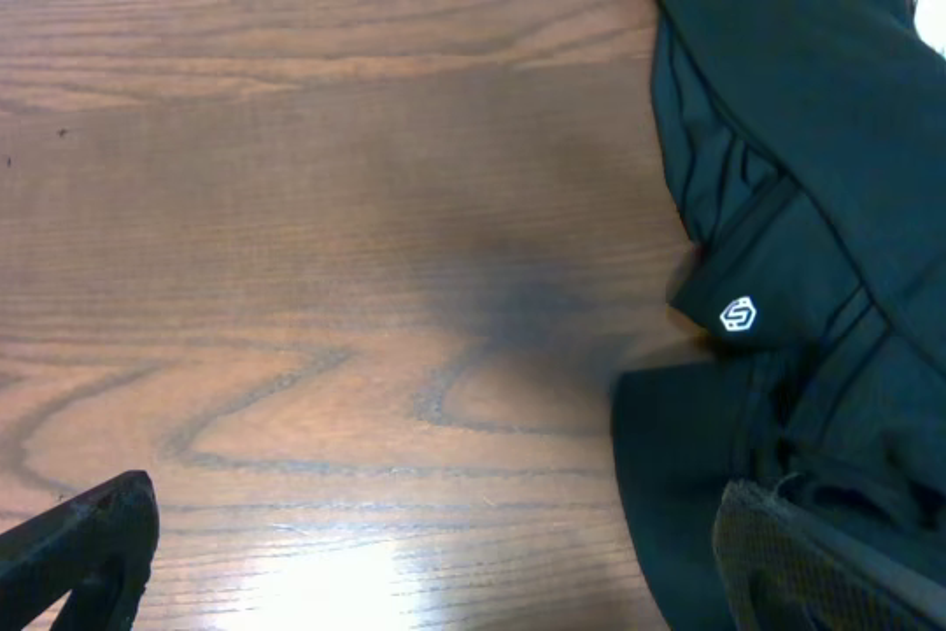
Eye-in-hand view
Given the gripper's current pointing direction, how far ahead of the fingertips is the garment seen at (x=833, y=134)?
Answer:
Roughly 22.2 cm ahead of the tips.
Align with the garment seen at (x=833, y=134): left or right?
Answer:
Pretty sure it's right.
